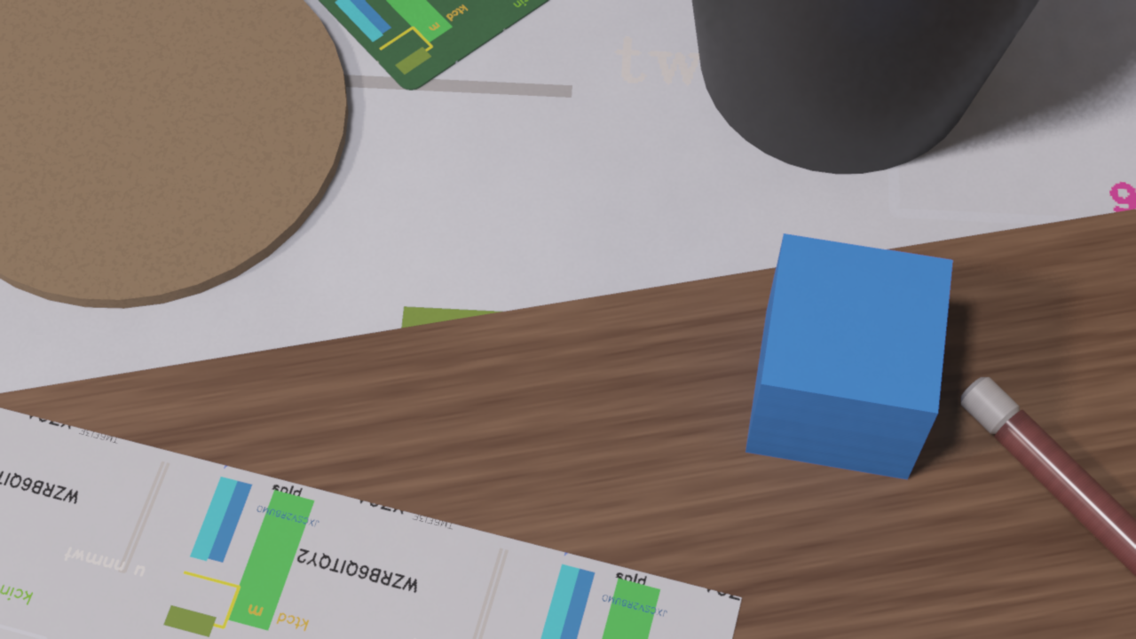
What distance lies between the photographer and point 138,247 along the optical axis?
370 mm

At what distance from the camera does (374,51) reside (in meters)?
0.40

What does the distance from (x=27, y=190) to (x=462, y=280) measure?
9.7cm

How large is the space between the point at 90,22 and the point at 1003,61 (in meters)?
0.21

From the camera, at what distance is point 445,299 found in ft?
1.21

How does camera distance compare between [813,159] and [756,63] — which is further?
[813,159]

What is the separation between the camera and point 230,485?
349 millimetres

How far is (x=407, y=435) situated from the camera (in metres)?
0.35

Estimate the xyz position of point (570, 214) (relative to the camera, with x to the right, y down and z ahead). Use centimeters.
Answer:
(0.0, -2.3, 37.8)

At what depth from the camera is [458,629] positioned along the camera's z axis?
0.34 meters

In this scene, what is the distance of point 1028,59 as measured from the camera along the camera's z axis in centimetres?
39.6

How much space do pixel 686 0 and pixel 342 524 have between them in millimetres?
148

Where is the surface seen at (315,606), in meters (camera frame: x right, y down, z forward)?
(-0.049, 0.056, 0.337)

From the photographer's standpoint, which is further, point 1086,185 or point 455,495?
point 1086,185

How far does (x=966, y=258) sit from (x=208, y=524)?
0.17 meters

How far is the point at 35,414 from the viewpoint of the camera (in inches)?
14.02

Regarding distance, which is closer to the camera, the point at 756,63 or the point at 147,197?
the point at 756,63
